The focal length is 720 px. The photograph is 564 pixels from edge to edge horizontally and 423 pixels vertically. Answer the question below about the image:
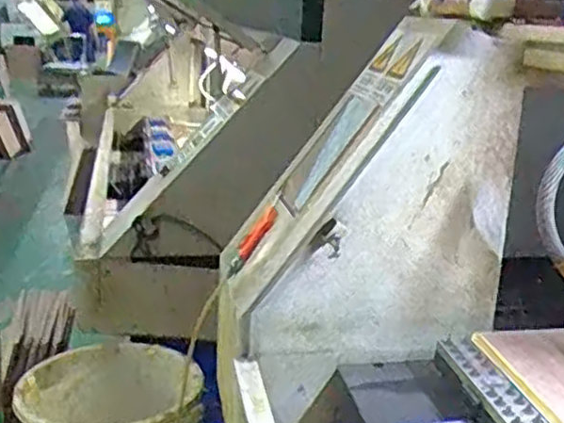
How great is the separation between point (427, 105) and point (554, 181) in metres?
0.317

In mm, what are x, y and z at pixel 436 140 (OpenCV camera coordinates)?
(342, -157, 1580)

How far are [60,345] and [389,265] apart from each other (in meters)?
1.476

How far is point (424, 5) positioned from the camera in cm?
180.7

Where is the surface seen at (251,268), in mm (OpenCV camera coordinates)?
(-68, 130, 1678)

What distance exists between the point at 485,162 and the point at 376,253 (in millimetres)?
323

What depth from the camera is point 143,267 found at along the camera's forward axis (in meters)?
2.615

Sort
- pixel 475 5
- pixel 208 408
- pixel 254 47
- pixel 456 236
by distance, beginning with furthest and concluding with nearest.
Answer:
1. pixel 254 47
2. pixel 208 408
3. pixel 456 236
4. pixel 475 5

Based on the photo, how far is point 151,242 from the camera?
254.4 centimetres

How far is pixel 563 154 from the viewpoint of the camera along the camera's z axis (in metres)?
1.382

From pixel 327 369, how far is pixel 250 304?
25.2 centimetres

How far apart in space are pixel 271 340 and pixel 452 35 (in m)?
0.775

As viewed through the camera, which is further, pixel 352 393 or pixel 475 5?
pixel 352 393

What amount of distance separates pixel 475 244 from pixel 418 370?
0.323 meters

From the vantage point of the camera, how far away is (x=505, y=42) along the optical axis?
147.8 centimetres

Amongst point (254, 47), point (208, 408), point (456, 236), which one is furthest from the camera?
point (254, 47)

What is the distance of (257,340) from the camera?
1614 millimetres

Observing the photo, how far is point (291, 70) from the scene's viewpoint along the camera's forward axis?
7.723 ft

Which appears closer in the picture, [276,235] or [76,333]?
[276,235]

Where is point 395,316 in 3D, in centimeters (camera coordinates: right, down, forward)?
(27.0, 24.7, 170.0)

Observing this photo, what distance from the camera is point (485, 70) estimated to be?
1533 millimetres

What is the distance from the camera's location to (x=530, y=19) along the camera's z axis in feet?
4.801

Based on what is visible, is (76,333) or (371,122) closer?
(371,122)
